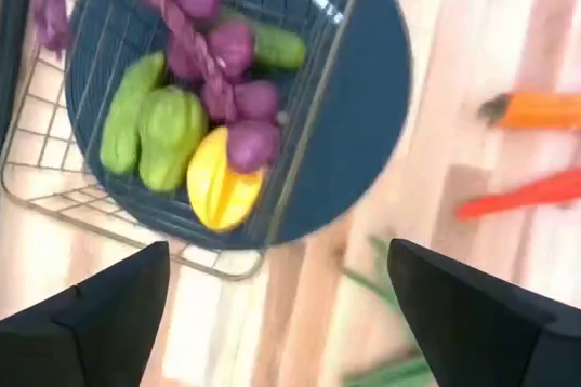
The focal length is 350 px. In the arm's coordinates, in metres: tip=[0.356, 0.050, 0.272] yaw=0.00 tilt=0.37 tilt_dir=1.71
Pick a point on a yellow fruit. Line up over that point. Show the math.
Yellow fruit: pixel (220, 187)
Going straight down, the gripper lands at: (270, 218)
Offset right in the picture ≈ -0.047 m
Offset up in the picture ≈ 0.032 m
Picture right, in the arm's axes = (cos(yaw), sin(yaw)) = (cos(0.00), sin(0.00)) = (1.000, 0.000)
Picture up, in the arm's axes = (-sin(yaw), cos(yaw)) = (0.000, 1.000)
Move = offset right · picture right + offset up · picture up = -0.047 · (1.000, 0.000) + 0.032 · (0.000, 1.000) = (-0.047, 0.032) m
New position = tip + move = (0.356, 0.050) + (-0.047, 0.032) = (0.309, 0.082) m
Length of the move = √((-0.047)² + 0.032²) = 0.057 m
Lined up already (within 0.02 m)? 0.057 ≥ 0.02, so no
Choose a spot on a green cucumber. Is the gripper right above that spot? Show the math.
Green cucumber: pixel (275, 47)
Going straight down, the gripper lands at: (270, 218)
Offset right in the picture ≈ 0.005 m
Offset up in the picture ≈ 0.172 m
Picture right, in the arm's axes = (cos(yaw), sin(yaw)) = (cos(0.00), sin(0.00)) = (1.000, 0.000)
Picture up, in the arm's axes = (-sin(yaw), cos(yaw)) = (0.000, 1.000)
Move = offset right · picture right + offset up · picture up = 0.005 · (1.000, 0.000) + 0.172 · (0.000, 1.000) = (0.005, 0.172) m
New position = tip + move = (0.356, 0.050) + (0.005, 0.172) = (0.361, 0.222) m
Length of the move = √(0.005² + 0.172²) = 0.172 m
Lined up (within 0.02 m)? 0.172 ≥ 0.02, so no
